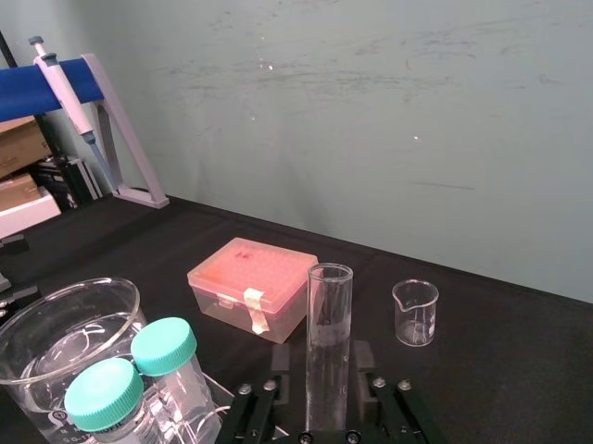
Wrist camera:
Q1. Does the camera see pixel column 127, row 374 from a shorter distance than pixel column 546, row 248?
A1. Yes

Q2. Does the camera see pixel column 572, row 139 from a shorter distance than pixel column 27, row 216?
A2. Yes

Q3. Does the camera see pixel column 331, row 173 from a shorter distance than pixel column 407, row 97?
A3. No

Q4. Where along the depth axis is pixel column 252, row 268, counting from the camera? Tell me briefly.
A4. The depth is 37.9 centimetres.

Q5. Measure the straight-line distance from pixel column 546, row 248 to pixel column 407, row 97. Tell me briefly.
A5. roughly 35.3 centimetres

Q6. Distance, pixel column 127, row 374 to pixel column 27, row 216? Tell me briefly.
A6. Straight line: 163.8 centimetres.

Q7. I'd like to know the distance between pixel column 252, row 268 and pixel column 331, row 173. Tell me briefly.
A7. About 48.8 centimetres.

